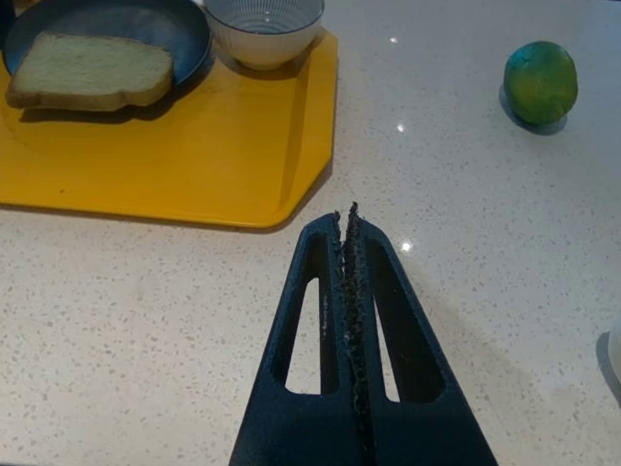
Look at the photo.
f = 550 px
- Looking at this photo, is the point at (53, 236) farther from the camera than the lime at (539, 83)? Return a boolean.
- False
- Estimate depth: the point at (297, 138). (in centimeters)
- 47.6 centimeters
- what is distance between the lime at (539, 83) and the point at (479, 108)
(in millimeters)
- 64 millimeters
